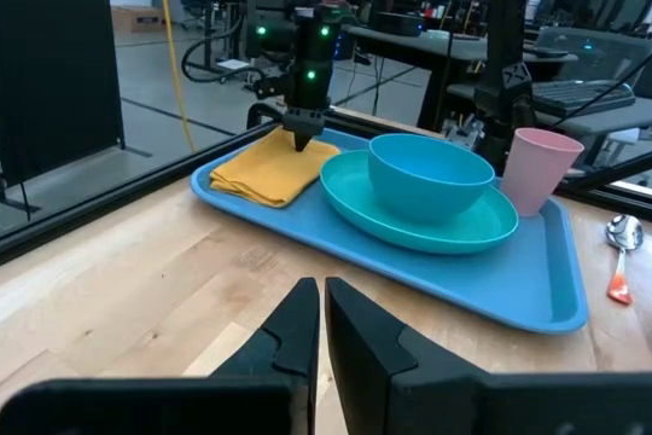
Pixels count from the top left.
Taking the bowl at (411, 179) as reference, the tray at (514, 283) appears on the right side in the photo.
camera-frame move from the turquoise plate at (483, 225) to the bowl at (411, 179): 0.11 metres left, 0.05 metres up and 0.06 metres back
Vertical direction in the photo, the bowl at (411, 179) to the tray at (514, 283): down.
